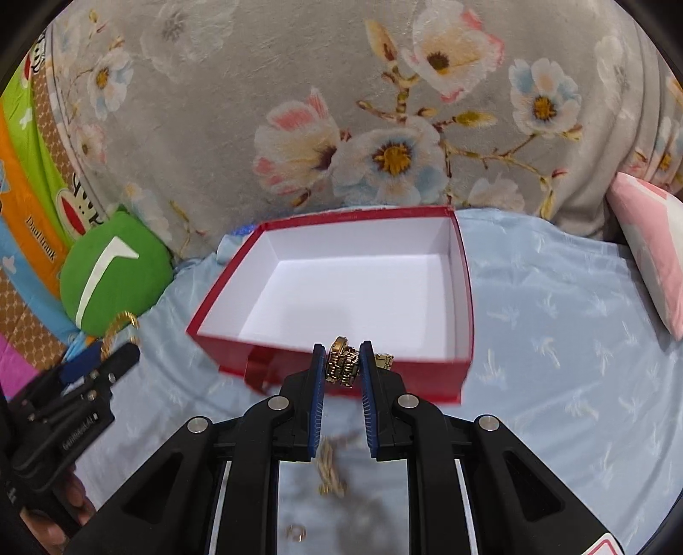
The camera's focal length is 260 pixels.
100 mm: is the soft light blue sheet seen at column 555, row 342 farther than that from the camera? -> Yes
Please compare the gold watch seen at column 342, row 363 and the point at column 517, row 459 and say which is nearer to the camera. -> point at column 517, row 459
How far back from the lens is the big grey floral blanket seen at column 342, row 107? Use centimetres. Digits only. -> 35.4
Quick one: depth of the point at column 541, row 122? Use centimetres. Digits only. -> 29.8
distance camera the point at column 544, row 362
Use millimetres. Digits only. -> 245
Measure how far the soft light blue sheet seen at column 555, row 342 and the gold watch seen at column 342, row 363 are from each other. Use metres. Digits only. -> 0.316
